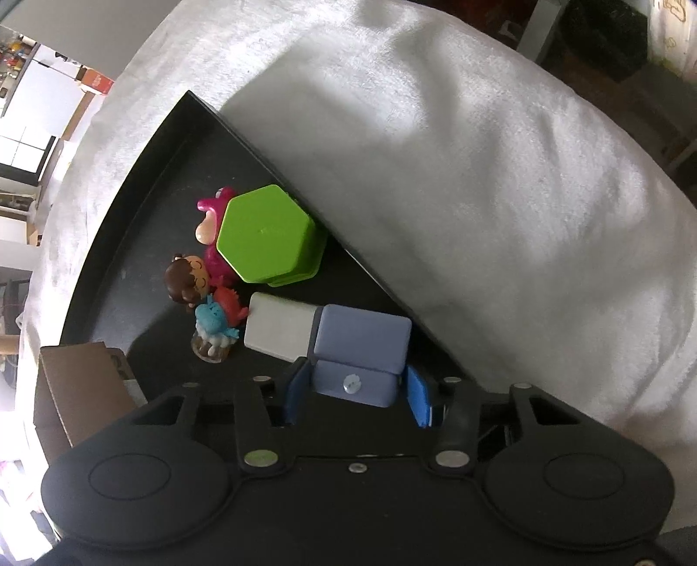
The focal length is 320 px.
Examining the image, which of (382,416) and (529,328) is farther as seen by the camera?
(382,416)

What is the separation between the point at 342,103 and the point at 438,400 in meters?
0.187

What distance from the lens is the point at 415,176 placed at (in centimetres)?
17.0

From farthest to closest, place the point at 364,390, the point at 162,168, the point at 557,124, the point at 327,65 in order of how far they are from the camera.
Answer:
1. the point at 162,168
2. the point at 327,65
3. the point at 557,124
4. the point at 364,390

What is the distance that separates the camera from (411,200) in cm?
17.2

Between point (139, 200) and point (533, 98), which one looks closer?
point (533, 98)

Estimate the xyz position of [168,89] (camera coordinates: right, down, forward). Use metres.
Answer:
(-0.235, -0.247, 0.296)

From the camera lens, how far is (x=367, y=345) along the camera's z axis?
127mm

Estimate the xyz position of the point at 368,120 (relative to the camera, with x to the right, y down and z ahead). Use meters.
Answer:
(0.007, -0.103, 0.180)

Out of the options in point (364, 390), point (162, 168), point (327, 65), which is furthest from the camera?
point (162, 168)

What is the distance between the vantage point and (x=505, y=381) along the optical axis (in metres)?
0.153

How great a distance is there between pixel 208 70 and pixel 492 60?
28.5 centimetres

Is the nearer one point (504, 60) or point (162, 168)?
point (504, 60)

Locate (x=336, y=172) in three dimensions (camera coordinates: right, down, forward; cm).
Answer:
(-1.3, -7.2, 19.1)

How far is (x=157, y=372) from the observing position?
243mm

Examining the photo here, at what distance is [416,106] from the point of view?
168mm

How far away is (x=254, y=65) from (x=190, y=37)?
0.661 feet

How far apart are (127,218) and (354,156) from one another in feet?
0.805

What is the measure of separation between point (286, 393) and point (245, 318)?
11.9cm

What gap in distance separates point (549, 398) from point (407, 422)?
0.355 feet

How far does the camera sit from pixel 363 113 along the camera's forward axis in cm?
18.2

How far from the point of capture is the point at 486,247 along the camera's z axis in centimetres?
16.0

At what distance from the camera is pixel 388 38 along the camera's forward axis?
6.97 inches
